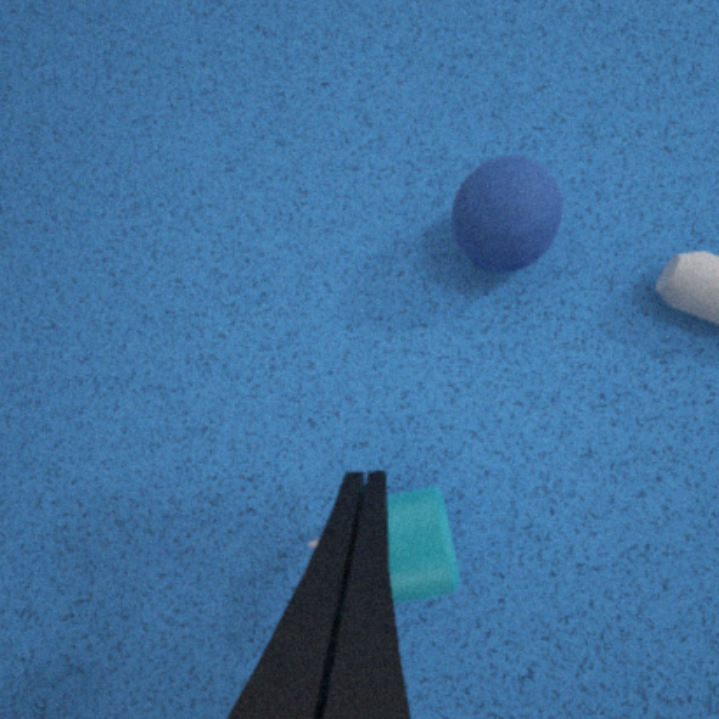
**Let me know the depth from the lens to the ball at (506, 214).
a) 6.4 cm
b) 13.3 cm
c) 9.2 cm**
b

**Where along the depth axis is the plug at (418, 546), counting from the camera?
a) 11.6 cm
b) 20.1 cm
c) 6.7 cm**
a

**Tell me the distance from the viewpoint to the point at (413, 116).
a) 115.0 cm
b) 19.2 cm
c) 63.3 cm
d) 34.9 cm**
b

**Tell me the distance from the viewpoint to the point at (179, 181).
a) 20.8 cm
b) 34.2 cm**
a

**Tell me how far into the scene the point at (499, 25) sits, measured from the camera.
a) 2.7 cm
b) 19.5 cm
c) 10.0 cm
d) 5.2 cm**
b

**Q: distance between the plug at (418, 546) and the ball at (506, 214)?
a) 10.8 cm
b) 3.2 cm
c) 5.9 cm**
a

